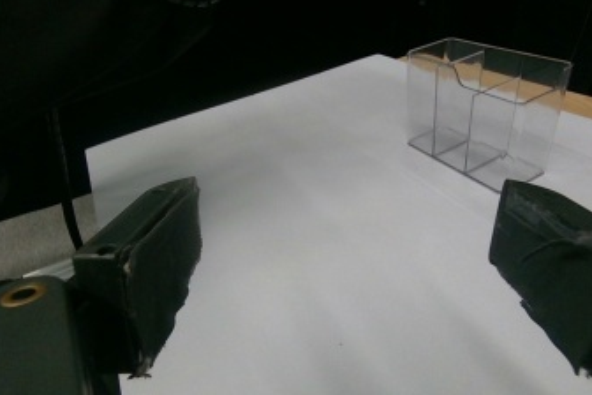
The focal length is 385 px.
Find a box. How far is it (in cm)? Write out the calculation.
Position in the image: (485, 115)
Endpoints: (406, 100), (553, 130)
Size in the image = √((553 - 406)² + (130 - 100)²) = 150 px
Physical size ≈ 13.3 cm
Distance = focal length × physical size / size in the image = 385 × 13.3 / 150 = 34.1 cm
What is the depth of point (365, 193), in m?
0.360
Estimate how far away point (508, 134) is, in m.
0.300
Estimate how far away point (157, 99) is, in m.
1.209
